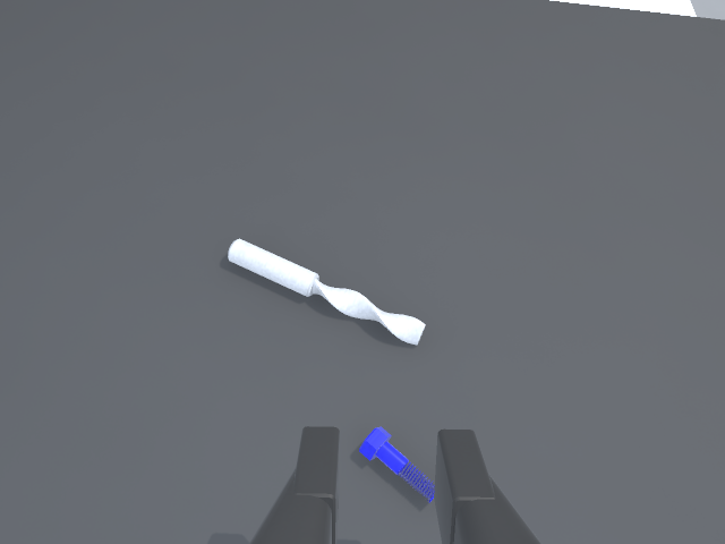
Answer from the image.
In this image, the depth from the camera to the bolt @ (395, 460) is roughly 20.0 centimetres.
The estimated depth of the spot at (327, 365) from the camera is 22.4 centimetres.
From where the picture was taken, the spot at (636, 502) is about 20.6 centimetres away.
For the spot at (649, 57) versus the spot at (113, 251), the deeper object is the spot at (649, 57).
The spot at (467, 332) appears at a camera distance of 23.4 centimetres.
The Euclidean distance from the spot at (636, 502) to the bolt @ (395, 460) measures 7.7 centimetres.
